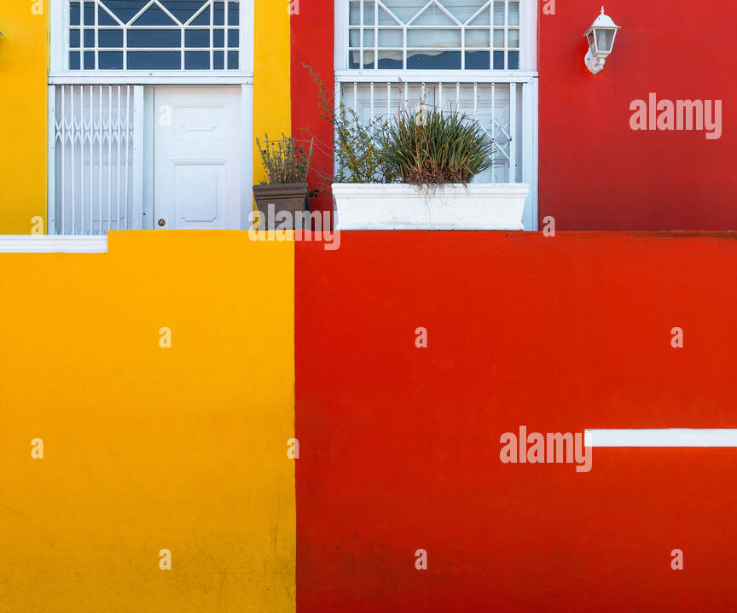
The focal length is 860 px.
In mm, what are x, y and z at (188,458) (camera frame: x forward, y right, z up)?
(4752, -1002, -843)

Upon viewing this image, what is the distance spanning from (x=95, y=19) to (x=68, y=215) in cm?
147

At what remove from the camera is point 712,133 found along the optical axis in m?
6.41

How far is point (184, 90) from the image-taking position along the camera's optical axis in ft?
20.4

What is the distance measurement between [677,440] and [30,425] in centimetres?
356

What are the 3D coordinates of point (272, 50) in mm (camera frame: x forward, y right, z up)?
(6131, -694, 1849)

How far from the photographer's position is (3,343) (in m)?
4.63

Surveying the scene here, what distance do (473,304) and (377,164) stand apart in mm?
1073

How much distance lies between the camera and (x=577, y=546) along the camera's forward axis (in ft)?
16.1

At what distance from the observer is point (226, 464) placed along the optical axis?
4776 mm

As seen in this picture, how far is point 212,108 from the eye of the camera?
626cm

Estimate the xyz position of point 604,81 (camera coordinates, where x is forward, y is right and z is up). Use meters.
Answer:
(6.35, 1.70, 1.63)

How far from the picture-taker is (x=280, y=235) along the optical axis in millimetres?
4778

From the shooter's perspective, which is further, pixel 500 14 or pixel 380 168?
pixel 500 14

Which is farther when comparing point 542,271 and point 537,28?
point 537,28

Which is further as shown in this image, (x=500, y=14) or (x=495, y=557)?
(x=500, y=14)

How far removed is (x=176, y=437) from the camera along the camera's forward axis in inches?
187

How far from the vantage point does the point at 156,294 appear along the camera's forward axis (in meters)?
4.73

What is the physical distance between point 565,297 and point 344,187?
54.2 inches

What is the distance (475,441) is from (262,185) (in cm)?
223

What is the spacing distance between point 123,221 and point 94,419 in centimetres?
197
